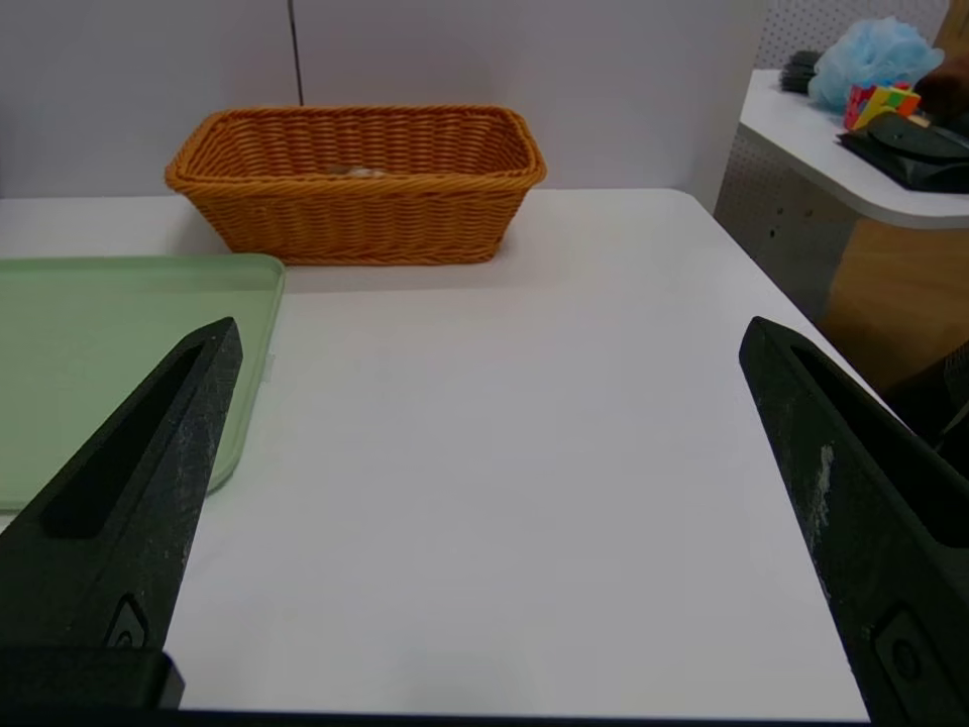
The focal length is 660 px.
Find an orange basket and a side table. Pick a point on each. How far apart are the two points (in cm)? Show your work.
Orange basket: at (356, 216), depth ~ 50.6 cm
Side table: at (942, 209), depth ~ 65.2 cm
Difference across the image ~ 57.3 cm
Depth difference = 65.2 - 50.6 = 14.6 cm
Straight-line distance = sqrt(difference across the image**2 + depth difference**2) = sqrt(57.3**2 + 14.6**2) = 59.1 cm
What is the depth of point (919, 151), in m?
0.679
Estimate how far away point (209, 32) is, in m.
0.592
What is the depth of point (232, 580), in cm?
30.5
